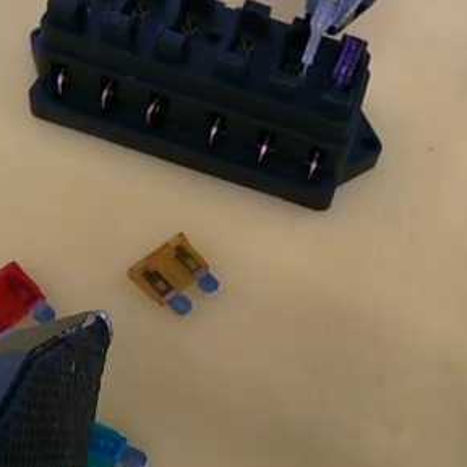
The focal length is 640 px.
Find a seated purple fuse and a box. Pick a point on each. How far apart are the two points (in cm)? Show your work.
Seated purple fuse: pixel (349, 57), depth ≈ 17.3 cm
Box: pixel (206, 96), depth ≈ 17.8 cm
Offset in the image plane ≈ 4.0 cm
Depth offset = 17.8 - 17.3 = 0.5 cm
Total distance = sqrt(offset in the image plane^2 + depth offset^2) = sqrt(4.0^2 + 0.5^2) = 4.0 cm
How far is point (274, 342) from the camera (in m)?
0.16
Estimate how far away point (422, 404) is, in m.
0.16
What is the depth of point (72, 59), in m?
0.18
